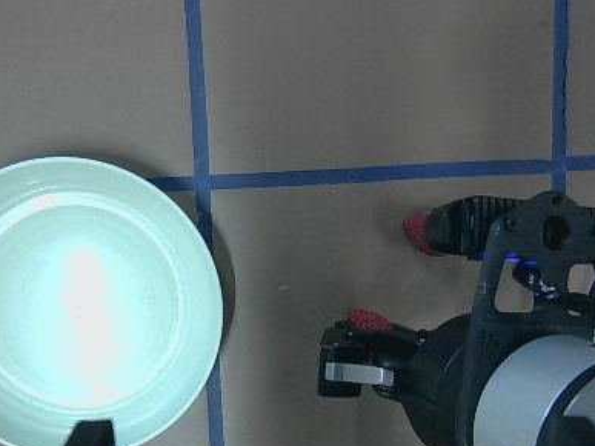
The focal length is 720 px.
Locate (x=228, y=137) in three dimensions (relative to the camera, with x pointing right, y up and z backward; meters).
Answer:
(-0.045, 0.055, -0.470)

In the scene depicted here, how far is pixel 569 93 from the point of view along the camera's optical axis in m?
0.481

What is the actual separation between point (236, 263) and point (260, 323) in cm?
4.4

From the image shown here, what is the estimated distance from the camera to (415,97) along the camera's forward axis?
0.475 metres

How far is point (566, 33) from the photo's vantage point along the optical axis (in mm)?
477

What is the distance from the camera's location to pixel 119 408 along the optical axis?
0.476 m

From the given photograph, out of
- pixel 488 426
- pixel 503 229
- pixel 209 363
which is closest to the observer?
pixel 488 426

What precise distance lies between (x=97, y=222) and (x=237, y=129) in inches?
4.27

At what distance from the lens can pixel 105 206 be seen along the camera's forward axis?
0.460 meters

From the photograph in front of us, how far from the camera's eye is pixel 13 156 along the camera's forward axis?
463 mm

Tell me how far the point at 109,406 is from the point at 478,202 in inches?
11.50

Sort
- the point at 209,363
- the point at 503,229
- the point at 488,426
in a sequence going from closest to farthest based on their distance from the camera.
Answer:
the point at 488,426 → the point at 503,229 → the point at 209,363

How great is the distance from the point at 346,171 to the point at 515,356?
0.218 meters

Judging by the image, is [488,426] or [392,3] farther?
[392,3]

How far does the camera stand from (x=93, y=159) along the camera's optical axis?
46.7 centimetres

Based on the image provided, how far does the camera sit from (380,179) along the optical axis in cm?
47.9

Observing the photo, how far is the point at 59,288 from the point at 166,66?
0.526 feet

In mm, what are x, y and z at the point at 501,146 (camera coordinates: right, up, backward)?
(135, 50, -482)

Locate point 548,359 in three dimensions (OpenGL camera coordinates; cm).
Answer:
(9.5, -5.2, -27.3)

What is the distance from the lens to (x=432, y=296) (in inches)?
19.30

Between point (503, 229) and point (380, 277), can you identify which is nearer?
point (503, 229)

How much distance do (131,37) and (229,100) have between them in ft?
0.239
